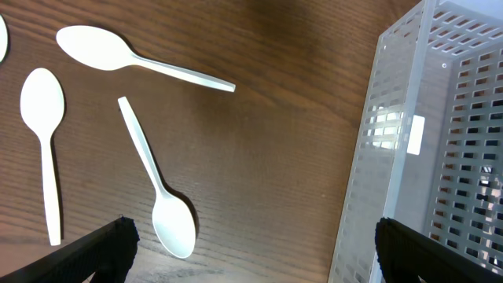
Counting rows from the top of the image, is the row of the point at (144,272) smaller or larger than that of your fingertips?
larger

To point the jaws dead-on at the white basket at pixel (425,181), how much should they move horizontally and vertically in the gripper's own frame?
right: 20.5cm, down: 10.2cm

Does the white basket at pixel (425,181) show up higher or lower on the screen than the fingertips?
higher

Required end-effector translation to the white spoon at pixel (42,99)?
left: 20.3cm, up: 0.2cm, forward: 16.6cm

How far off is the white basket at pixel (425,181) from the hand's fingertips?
about 28.9cm

